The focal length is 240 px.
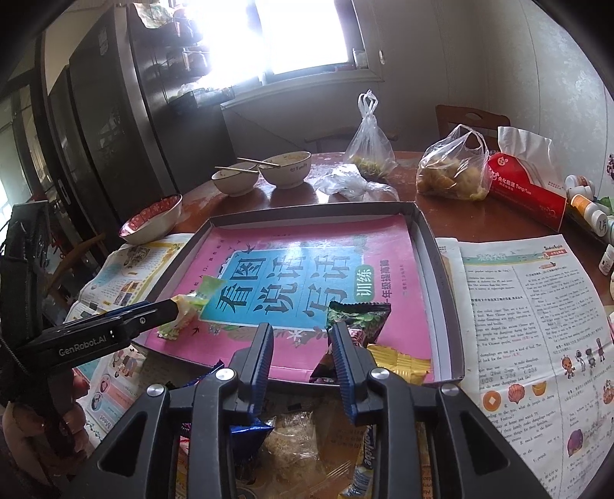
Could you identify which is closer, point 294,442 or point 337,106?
point 294,442

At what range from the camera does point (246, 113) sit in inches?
43.75

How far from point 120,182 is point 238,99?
2.566 feet

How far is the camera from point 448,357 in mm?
140

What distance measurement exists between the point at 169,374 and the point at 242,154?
1374 millimetres

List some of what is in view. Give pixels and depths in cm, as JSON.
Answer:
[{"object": "dark green packet", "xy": [357, 321], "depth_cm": 16.6}]

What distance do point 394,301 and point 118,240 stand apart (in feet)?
4.627

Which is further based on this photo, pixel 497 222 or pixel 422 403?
pixel 497 222

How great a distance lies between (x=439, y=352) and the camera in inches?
5.93

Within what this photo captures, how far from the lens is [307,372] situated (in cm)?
16.8

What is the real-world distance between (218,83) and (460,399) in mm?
1379

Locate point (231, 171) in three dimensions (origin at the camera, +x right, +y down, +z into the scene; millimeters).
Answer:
(-166, -224, 490)

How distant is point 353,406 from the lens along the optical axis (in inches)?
2.60

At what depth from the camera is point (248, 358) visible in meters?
0.089

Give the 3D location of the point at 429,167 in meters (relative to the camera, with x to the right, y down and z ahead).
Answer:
(0.213, -0.171, 0.334)

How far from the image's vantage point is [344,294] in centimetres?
22.0

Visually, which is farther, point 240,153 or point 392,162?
point 240,153

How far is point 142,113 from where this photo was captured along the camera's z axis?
1.976 ft
